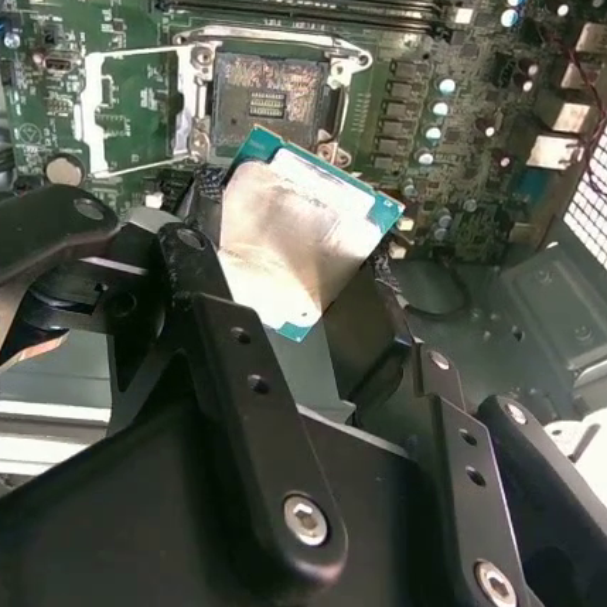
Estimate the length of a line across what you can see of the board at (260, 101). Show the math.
Physical span ≈ 28.6 cm
Endpoints: (7, 101), (535, 101)
Apparent span = 535 − 7 = 528 px
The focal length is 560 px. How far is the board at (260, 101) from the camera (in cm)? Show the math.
Depth = focal length × physical span ÷ apparent span = 560 × 28.6 ÷ 528 = 30.3 cm
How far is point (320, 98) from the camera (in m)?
0.298
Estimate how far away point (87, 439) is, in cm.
23.8
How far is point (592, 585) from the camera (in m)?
0.082
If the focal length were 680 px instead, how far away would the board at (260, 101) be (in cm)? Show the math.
Depth = focal length × physical span ÷ apparent span = 680 × 28.6 ÷ 528 = 36.8 cm
